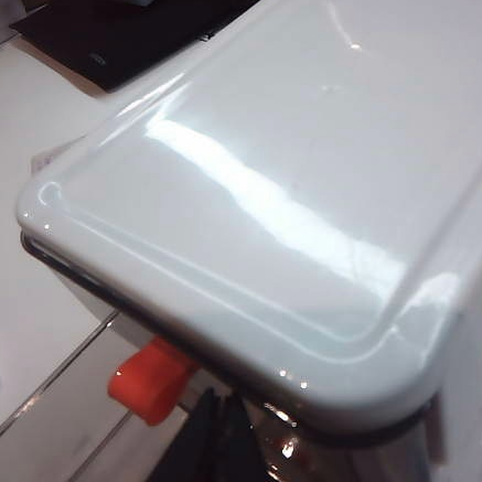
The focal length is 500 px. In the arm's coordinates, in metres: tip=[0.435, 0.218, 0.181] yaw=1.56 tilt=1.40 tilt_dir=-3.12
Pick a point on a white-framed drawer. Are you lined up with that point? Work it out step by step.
White-framed drawer: pixel (353, 173)
Where the gripper would land, going straight down: (224, 410)
Error right in the picture ≈ 0.030 m
Error up in the picture ≈ 0.049 m
Picture right, in the arm's axes = (cos(yaw), sin(yaw)) = (cos(1.56), sin(1.56)) = (0.011, 1.000)
Picture up, in the arm's axes = (-sin(yaw), cos(yaw)) = (-1.000, 0.011)
Move = error right × picture right + error up × picture up = 0.030 × (0.011, 1.000) + 0.049 × (-1.000, 0.011) = (-0.049, 0.031) m
New position = tip + move = (0.435, 0.218) + (-0.049, 0.031) = (0.386, 0.249) m
Length of the move = √((-0.049)² + 0.031²) = 0.058 m
Lined up (within 0.02 m)? 0.058 ≥ 0.02, so no
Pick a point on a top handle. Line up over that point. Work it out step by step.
Top handle: pixel (149, 376)
Where the gripper would land, going straight down: (224, 410)
Error right in the picture ≈ -0.024 m
Error up in the picture ≈ 0.017 m
Picture right, in the arm's axes = (cos(yaw), sin(yaw)) = (cos(1.56), sin(1.56)) = (0.011, 1.000)
Picture up, in the arm's axes = (-sin(yaw), cos(yaw)) = (-1.000, 0.011)
Move = error right × picture right + error up × picture up = -0.024 × (0.011, 1.000) + 0.017 × (-1.000, 0.011) = (-0.017, -0.024) m
New position = tip + move = (0.435, 0.218) + (-0.017, -0.024) = (0.418, 0.194) m
Length of the move = √((-0.017)² + (-0.024)²) = 0.029 m
Lined up to begin with (within 0.02 m)? 0.029 ≥ 0.02, so no
